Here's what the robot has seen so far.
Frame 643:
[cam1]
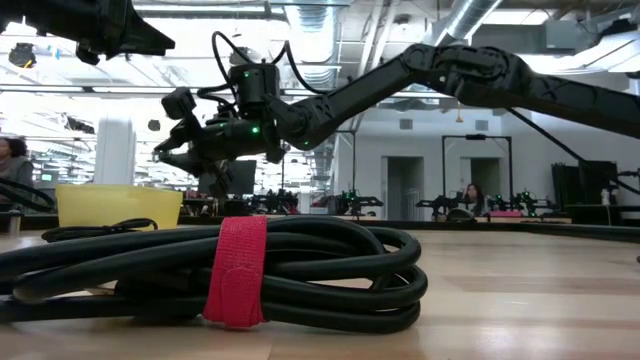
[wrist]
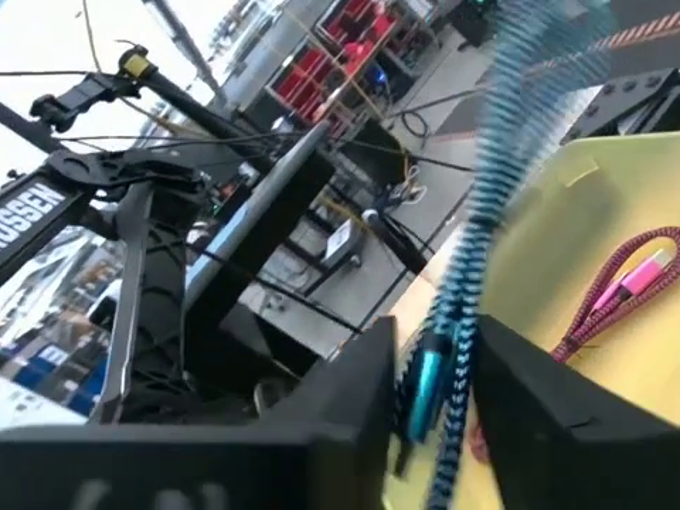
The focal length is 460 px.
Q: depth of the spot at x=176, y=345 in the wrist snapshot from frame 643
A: 327 millimetres.
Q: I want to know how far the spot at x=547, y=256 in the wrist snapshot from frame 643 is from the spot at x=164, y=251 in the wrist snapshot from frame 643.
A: 290 millimetres.
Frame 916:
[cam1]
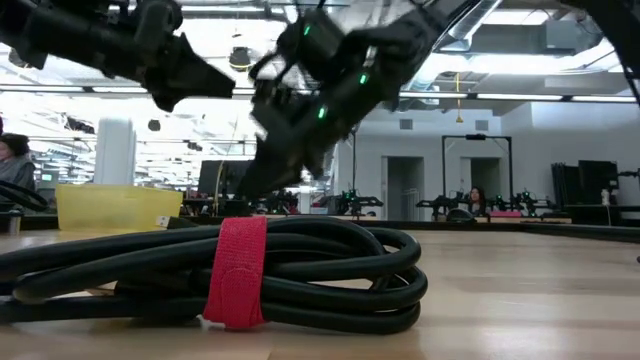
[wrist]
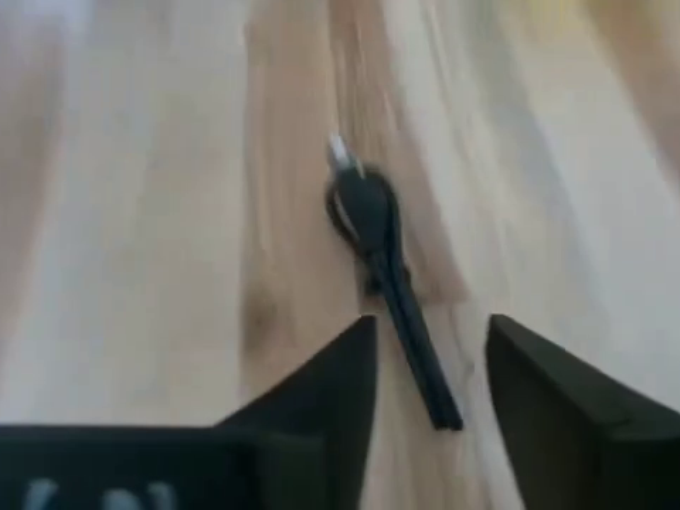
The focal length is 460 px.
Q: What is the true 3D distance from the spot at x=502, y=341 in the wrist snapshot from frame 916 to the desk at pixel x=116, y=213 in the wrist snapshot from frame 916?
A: 180 millimetres.
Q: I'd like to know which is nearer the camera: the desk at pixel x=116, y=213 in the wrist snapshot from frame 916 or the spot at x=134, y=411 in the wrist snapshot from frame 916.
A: The spot at x=134, y=411 in the wrist snapshot from frame 916.
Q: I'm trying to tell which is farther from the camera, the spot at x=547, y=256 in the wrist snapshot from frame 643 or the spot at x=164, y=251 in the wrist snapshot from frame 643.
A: The spot at x=164, y=251 in the wrist snapshot from frame 643.
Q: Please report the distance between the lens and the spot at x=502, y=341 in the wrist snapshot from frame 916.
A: 87 millimetres.
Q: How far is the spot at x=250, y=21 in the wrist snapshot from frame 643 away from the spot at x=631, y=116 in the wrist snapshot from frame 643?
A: 3867 millimetres.
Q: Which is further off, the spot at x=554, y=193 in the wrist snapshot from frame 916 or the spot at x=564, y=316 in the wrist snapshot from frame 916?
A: The spot at x=554, y=193 in the wrist snapshot from frame 916.
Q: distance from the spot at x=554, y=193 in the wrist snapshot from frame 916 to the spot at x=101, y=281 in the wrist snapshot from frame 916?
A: 186 millimetres.
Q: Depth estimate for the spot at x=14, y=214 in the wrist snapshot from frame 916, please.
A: 218 millimetres.
